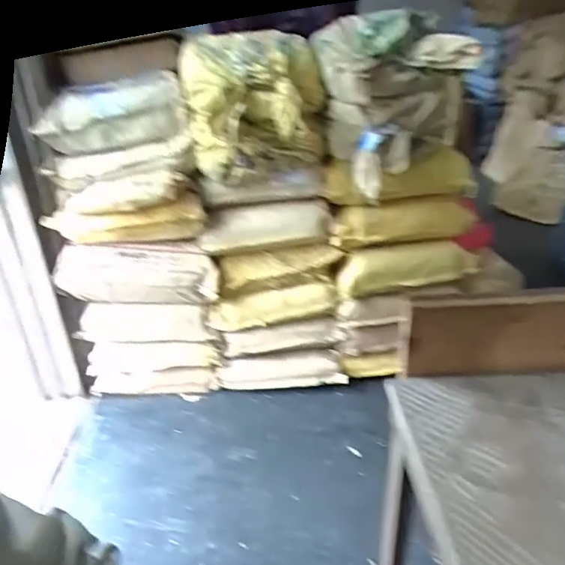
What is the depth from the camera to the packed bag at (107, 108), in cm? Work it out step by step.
Edge pixels: (30, 131), (181, 102)
Real span across the line of sight ≈ 41.7 cm
Apparent span = √((181 − 30)² + (131 − 102)²) = 154 px
Focal length ≈ 470 px
Depth = focal length × real span ÷ apparent span = 470 × 41.7 ÷ 154 = 127.3 cm
